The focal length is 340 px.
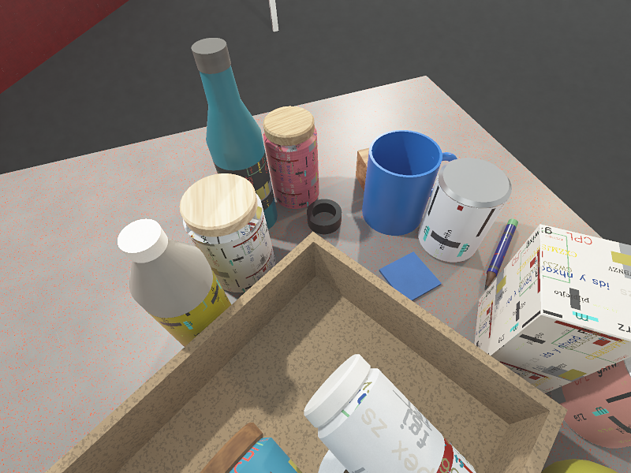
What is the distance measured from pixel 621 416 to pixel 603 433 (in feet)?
0.126

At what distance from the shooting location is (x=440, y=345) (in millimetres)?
307

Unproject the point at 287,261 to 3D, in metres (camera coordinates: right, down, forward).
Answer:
(-0.028, 0.025, 0.341)

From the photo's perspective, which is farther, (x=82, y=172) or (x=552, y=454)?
(x=82, y=172)

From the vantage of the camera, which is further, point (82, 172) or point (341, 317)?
point (82, 172)

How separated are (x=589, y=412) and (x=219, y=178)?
15.35 inches

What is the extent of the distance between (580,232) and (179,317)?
49.2cm

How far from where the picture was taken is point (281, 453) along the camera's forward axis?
0.825ft

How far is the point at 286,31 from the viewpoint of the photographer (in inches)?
99.45

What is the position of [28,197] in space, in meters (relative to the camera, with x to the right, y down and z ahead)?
(-0.441, -0.060, 0.516)

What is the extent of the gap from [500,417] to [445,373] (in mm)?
58

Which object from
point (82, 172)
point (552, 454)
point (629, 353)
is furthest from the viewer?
point (82, 172)

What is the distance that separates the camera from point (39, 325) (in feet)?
1.280

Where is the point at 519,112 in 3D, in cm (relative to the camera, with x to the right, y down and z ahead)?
(110.7, -67.4, 182.7)

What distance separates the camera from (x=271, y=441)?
0.257 metres

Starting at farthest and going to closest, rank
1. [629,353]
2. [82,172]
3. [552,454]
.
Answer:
[82,172] → [552,454] → [629,353]

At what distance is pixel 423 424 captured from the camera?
24.1 centimetres

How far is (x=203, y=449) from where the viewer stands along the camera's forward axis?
308mm

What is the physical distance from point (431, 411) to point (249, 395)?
0.176 metres

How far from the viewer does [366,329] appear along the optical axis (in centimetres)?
37.0

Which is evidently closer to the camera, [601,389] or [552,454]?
[601,389]

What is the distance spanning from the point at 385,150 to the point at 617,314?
0.284 metres

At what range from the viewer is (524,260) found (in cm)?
28.7
